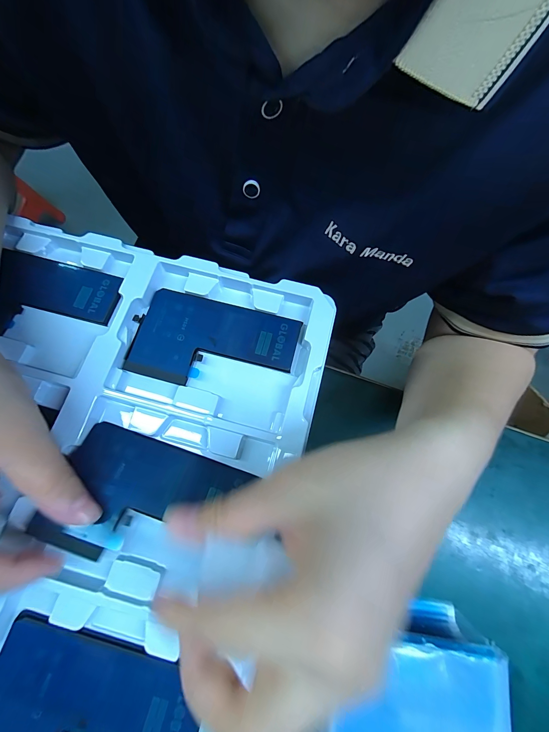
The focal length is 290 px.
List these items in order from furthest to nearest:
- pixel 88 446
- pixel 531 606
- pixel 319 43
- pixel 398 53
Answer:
pixel 531 606, pixel 88 446, pixel 319 43, pixel 398 53

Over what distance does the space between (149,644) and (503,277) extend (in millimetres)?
294

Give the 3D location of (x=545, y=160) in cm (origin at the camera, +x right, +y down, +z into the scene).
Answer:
(13.3, -10.1, 14.1)

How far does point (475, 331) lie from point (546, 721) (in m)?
0.311

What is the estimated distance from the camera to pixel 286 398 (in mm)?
196

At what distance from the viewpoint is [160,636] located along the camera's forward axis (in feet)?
0.494

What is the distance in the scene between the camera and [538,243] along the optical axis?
168mm

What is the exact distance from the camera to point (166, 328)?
0.665 ft

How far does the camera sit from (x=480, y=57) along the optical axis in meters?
0.111

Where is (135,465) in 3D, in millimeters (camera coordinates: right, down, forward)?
(-83, 60, 173)

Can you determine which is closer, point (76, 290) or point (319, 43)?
point (319, 43)

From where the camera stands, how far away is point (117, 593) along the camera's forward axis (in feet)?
0.512

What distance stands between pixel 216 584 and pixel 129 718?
0.102 metres

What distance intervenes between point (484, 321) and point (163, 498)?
0.854ft

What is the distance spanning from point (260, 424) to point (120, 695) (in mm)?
152

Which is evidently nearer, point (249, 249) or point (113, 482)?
point (113, 482)

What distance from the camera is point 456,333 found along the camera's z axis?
258 mm

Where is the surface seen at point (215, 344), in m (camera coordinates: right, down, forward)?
(-0.041, -0.015, 0.202)

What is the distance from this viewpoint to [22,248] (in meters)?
0.221

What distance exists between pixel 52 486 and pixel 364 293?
0.235 meters

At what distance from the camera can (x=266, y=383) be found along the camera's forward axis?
20.0cm

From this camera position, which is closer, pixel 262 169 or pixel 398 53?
pixel 398 53

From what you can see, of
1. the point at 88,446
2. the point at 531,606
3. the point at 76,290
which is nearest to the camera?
the point at 88,446
